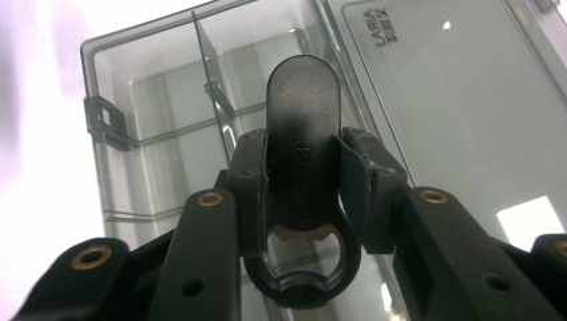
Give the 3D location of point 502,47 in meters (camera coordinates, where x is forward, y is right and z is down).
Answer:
(0.179, 0.136, -0.070)

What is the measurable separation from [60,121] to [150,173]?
0.261ft

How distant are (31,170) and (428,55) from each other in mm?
269

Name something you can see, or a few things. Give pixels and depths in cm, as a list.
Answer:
- bottle opener (304,194): 8.8 cm
- thin divider (213,87): 19.4 cm

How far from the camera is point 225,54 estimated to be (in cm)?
20.0

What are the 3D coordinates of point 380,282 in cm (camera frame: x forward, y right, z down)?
(15.6, 5.2, 6.6)

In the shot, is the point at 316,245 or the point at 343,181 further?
the point at 316,245

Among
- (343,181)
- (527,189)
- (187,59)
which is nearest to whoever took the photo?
(343,181)

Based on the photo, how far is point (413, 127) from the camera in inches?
6.80

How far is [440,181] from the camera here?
0.16 meters

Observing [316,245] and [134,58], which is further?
[134,58]

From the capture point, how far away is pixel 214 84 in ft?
0.64

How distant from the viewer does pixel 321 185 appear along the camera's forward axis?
0.09 meters

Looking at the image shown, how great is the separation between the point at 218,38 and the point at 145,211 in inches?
4.99

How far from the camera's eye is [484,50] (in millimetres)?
180

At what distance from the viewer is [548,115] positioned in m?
0.17

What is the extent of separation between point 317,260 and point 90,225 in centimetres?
14.0

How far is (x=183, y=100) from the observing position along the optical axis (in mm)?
193
